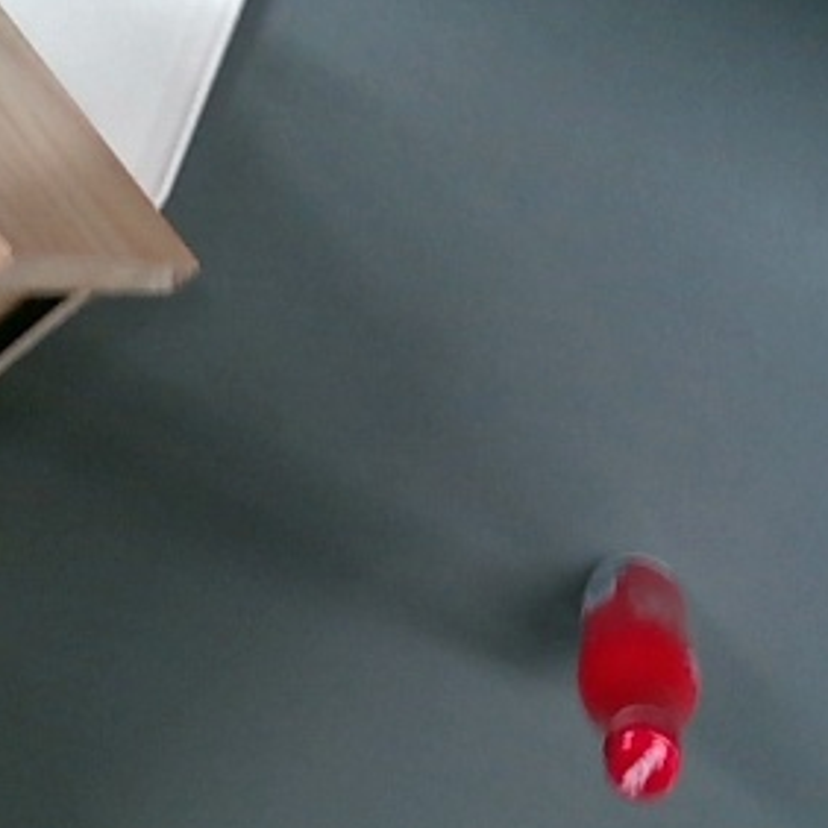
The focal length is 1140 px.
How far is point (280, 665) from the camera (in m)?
0.631
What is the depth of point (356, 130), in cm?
55.0
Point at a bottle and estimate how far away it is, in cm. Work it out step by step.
Pixel: (635, 641)
Edge pixels: (579, 688), (697, 666)
Apparent size = sqrt((697 - 579)^2 + (688 - 666)^2) = 120 px
Physical size ≈ 5.4 cm
Distance = focal length * physical size / apparent size = 1140 * 5.4 / 120 = 51.3 cm
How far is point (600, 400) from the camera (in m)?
0.572
